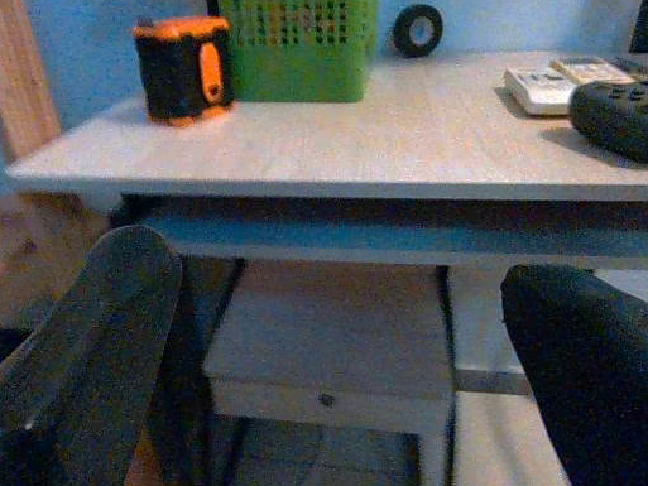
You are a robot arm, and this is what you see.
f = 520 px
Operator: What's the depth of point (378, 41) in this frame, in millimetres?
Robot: I'd estimate 655mm.
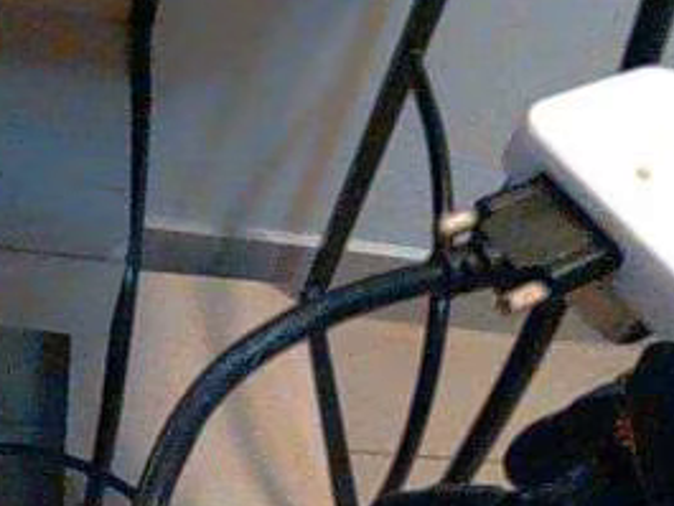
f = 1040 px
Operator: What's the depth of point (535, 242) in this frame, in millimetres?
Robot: I'd estimate 163mm.
